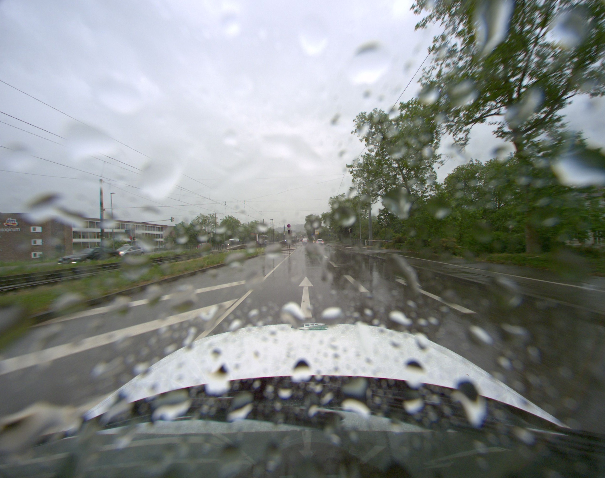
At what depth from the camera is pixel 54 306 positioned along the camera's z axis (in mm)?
4869

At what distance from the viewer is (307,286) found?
7.44 m

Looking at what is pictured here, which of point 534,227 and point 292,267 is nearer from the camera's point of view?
point 534,227

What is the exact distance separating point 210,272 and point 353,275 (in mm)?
6789

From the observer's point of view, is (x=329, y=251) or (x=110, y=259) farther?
(x=329, y=251)

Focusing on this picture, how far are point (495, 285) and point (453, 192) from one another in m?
43.2

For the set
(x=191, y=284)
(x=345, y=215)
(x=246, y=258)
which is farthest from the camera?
(x=345, y=215)

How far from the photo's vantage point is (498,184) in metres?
11.0

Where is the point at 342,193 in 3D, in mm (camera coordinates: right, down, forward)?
(10713, -12979, 67420)

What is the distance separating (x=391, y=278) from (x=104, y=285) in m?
9.57

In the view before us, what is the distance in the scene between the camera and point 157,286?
25.2 ft

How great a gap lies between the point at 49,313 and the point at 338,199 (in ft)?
202

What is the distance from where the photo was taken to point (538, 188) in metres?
9.20

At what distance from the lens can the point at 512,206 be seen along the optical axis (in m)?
10.8

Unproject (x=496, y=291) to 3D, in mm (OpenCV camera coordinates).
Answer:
(5305, 1482, 6319)

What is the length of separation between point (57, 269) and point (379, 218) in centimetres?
4331

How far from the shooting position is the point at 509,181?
10.8m

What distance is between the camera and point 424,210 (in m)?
18.2

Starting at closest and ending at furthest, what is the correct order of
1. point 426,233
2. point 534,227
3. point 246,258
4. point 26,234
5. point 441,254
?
1. point 534,227
2. point 441,254
3. point 246,258
4. point 426,233
5. point 26,234

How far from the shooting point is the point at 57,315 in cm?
474

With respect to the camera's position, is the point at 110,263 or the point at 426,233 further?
the point at 426,233

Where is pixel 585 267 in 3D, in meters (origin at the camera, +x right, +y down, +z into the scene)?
(9.29, 0.98, 7.54)

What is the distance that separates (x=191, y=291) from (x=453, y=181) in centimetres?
4686
